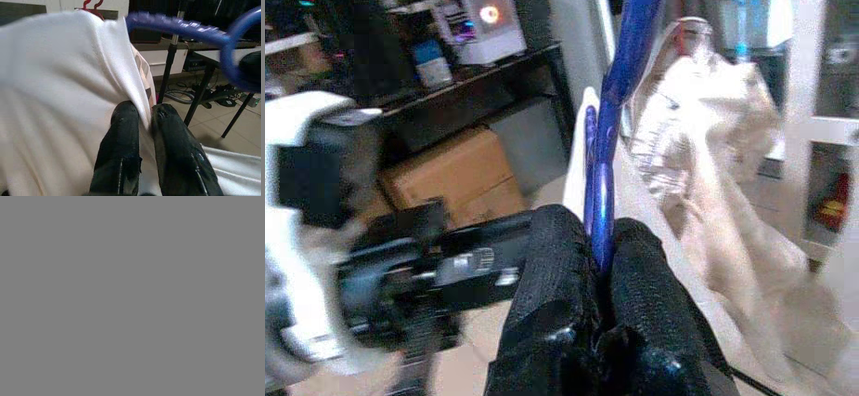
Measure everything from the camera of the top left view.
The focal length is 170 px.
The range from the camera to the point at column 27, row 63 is 4 inches.
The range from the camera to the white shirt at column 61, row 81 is 4 inches.
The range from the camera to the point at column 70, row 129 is 5 inches.
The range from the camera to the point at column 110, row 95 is 4 inches.
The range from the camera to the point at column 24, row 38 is 4 inches.
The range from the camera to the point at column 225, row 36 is 3 inches.
